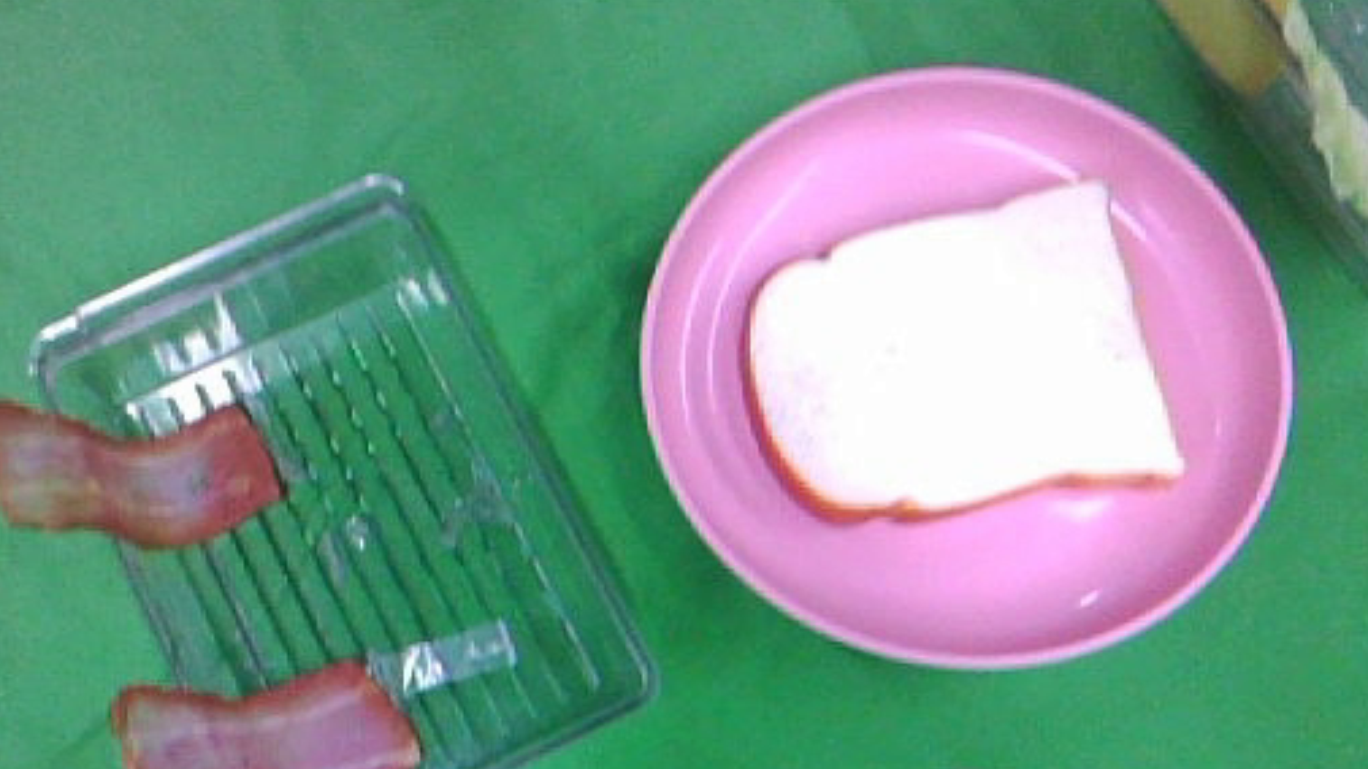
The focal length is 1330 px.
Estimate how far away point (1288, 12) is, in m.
0.431
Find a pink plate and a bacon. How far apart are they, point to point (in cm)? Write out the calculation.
Pink plate: pixel (1044, 575), depth ≈ 44.9 cm
Bacon: pixel (177, 491), depth ≈ 46.2 cm
Difference in the image plane ≈ 29.6 cm
Depth difference = 46.2 - 44.9 = 1.3 cm
Distance = √(difference in the image plane² + depth difference²) = √(29.6² + 1.3²) = 29.6 cm
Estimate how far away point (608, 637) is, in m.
0.456
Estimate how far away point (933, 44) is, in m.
0.496
